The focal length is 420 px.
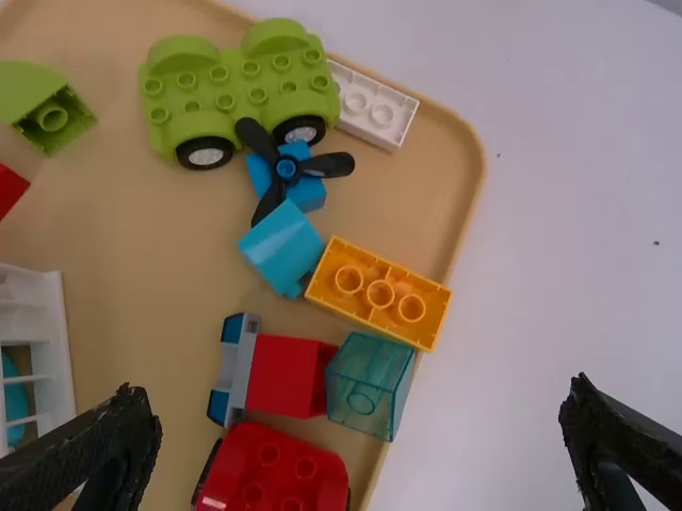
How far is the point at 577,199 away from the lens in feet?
0.822

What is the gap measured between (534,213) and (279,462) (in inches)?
7.54

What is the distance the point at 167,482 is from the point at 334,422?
0.079 meters

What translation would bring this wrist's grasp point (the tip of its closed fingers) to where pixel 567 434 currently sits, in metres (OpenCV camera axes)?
(0.049, 0.005, -0.001)

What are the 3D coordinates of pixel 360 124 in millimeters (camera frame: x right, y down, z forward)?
(6, -75, 229)

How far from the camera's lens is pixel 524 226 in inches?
9.51

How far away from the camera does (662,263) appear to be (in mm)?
248

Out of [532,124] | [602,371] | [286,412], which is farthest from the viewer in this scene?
[532,124]

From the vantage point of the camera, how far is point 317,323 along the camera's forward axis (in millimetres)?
209

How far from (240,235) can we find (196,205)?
0.028 meters

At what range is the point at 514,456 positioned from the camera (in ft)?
0.688

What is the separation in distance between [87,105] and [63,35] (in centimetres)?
4.5

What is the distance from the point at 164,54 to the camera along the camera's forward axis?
20.1 cm

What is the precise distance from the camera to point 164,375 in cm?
19.5

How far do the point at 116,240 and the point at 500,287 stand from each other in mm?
203

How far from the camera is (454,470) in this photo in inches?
8.04

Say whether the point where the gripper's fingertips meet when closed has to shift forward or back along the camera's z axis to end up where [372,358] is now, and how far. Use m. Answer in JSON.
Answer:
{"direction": "forward", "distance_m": 0.091}

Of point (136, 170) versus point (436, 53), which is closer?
point (136, 170)

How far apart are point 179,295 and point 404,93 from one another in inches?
6.48

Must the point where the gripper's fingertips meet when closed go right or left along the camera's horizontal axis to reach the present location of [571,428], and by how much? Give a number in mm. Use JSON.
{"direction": "right", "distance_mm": 48}

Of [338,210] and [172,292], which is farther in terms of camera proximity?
[338,210]

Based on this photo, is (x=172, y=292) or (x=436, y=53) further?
(x=436, y=53)

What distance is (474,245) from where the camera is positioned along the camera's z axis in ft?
0.769

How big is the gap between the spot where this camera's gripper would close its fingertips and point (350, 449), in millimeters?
116

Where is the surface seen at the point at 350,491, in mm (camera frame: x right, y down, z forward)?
(0, 99, 177)

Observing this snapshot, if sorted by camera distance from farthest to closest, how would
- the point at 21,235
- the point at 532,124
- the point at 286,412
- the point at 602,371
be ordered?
the point at 532,124 → the point at 602,371 → the point at 21,235 → the point at 286,412

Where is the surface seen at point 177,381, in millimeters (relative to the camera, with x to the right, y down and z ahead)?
(-81, 58, 195)
